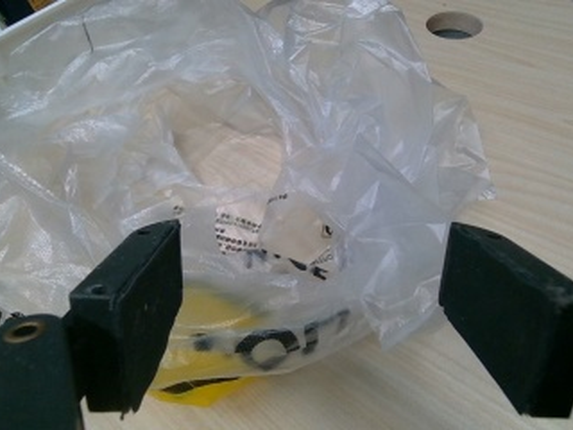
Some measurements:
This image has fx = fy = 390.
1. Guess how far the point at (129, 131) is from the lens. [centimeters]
roughly 24 cm
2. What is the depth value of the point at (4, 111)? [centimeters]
roughly 21 cm
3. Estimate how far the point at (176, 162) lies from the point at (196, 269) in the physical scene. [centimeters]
roughly 12 cm
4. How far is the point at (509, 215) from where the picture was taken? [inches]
roughly 9 in
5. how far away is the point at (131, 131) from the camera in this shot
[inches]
roughly 10 in
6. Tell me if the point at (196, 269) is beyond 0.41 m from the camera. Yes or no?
no
